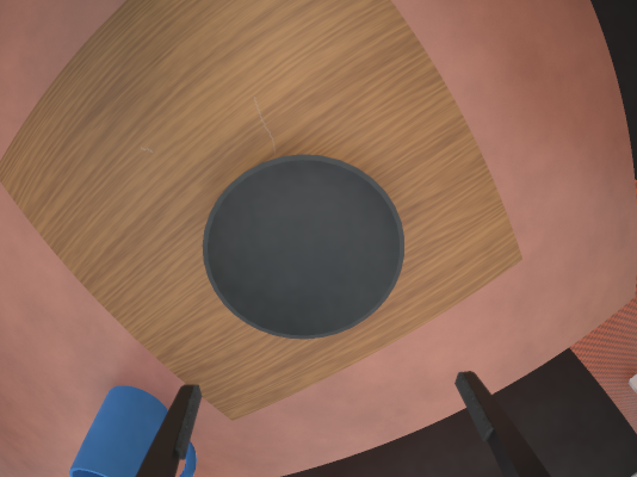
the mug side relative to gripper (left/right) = left
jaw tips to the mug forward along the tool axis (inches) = 2.7
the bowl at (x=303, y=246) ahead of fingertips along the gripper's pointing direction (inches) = 4.8
